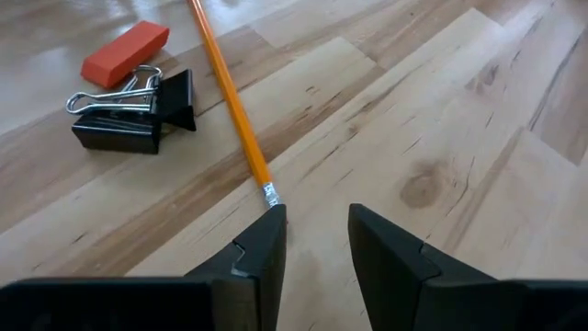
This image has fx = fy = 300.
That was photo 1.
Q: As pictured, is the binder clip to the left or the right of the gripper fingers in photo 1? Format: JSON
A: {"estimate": "left"}
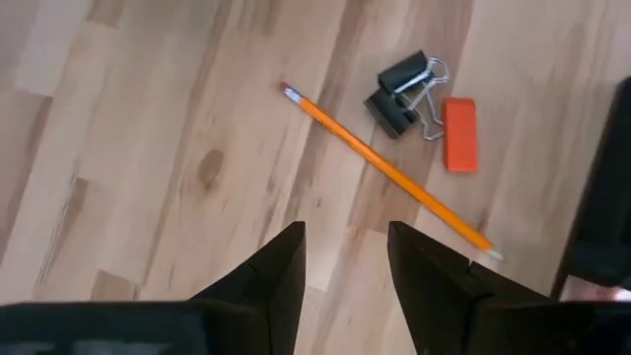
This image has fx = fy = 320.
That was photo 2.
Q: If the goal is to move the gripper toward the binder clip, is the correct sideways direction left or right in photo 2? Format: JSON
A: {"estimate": "right"}
